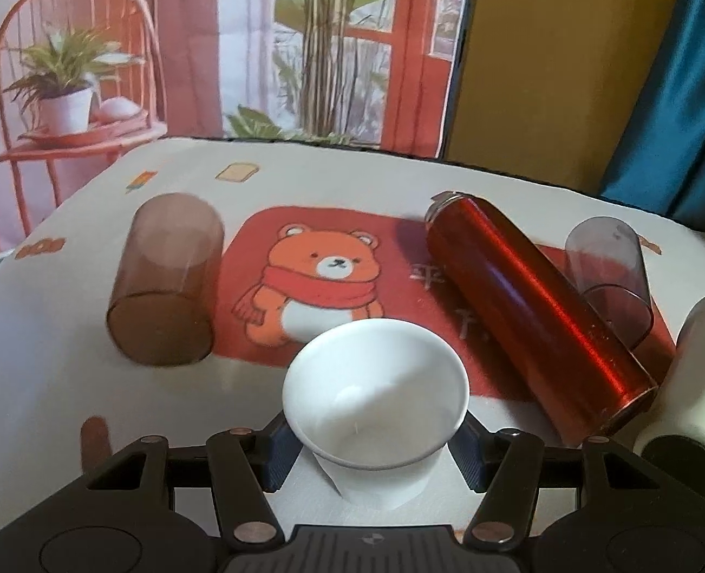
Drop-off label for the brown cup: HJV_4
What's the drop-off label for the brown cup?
HJV_4
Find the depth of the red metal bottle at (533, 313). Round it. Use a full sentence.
The estimated depth of the red metal bottle at (533, 313) from the camera is 21 cm.
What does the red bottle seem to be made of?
It seems to be made of shiny metal.
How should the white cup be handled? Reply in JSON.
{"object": "white cup", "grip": "gentle, from both sides", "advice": "keep it upright and avoid squeezing hard"}
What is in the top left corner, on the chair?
It is a green leafy plant in a pot.
